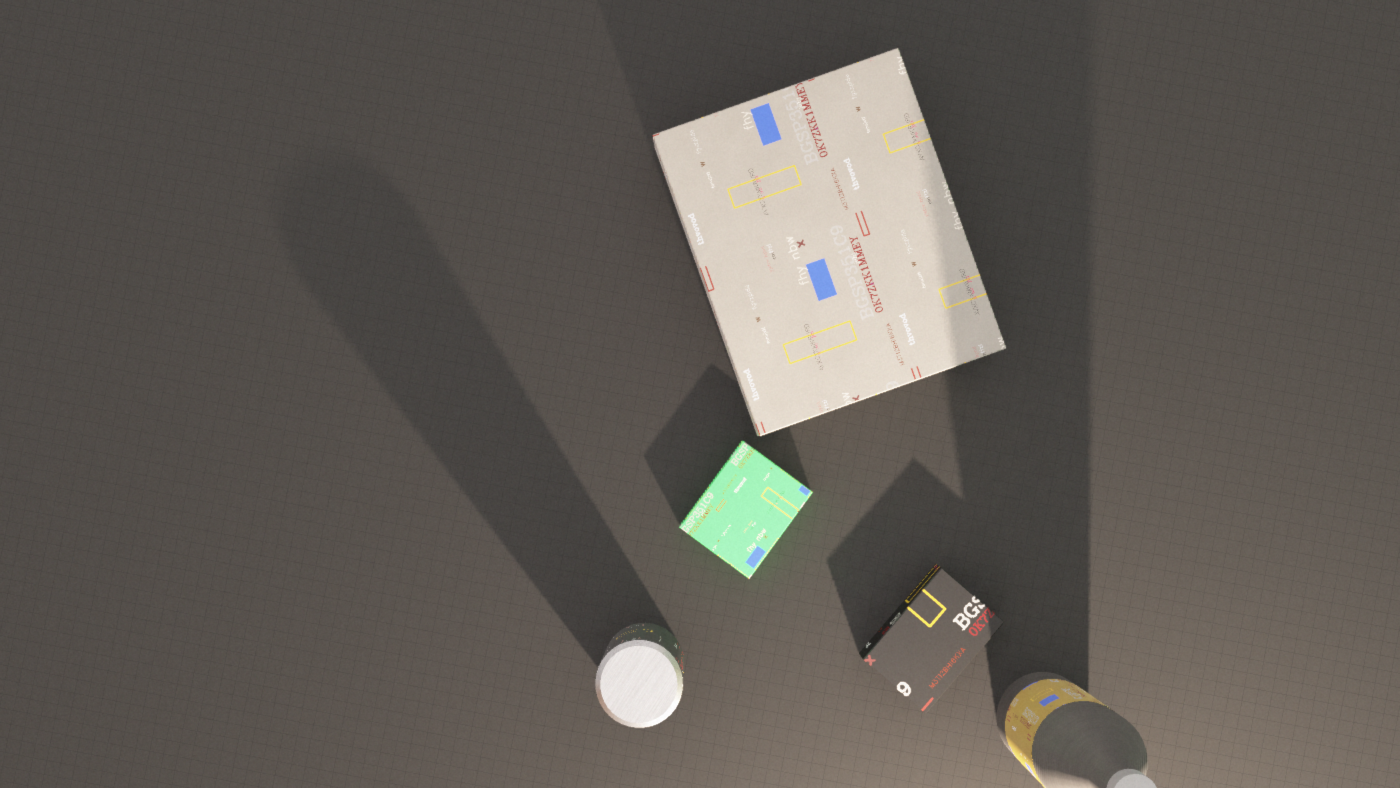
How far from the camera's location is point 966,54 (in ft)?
4.647

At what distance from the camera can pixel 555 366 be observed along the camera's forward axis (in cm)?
141.1

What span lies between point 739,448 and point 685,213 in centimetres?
19.5

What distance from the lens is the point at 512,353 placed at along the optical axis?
141.2cm

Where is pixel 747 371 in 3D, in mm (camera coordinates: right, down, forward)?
(38, -18, 1349)

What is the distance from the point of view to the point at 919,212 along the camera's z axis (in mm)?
1351

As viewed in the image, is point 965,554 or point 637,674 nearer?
point 637,674

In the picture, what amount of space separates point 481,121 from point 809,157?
27.8 centimetres

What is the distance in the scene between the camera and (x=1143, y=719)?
1.405m

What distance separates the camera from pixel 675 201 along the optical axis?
4.496 ft

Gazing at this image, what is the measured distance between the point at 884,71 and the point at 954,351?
229mm

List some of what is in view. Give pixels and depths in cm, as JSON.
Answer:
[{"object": "box", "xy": [745, 509], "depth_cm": 138.4}]

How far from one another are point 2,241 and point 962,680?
873 millimetres

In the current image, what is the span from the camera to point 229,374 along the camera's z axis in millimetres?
1411

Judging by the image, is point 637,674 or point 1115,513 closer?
point 637,674

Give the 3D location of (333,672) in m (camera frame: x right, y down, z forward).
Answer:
(-0.302, 0.229, 1.407)

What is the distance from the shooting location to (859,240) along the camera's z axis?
4.431ft
